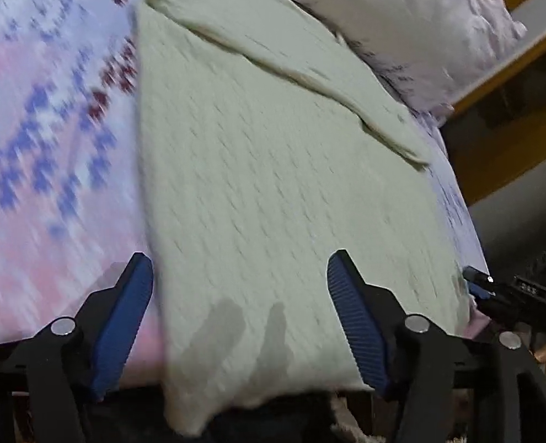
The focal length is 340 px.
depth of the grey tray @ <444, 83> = Not in the image
the cream knit garment @ <265, 167> distance from lens = 196mm
